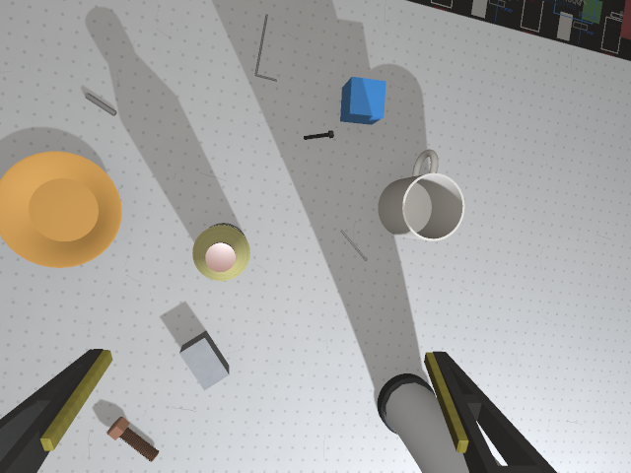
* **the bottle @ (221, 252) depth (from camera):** 40.6 cm.
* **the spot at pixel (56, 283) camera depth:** 51.0 cm.
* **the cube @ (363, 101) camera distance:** 52.8 cm.
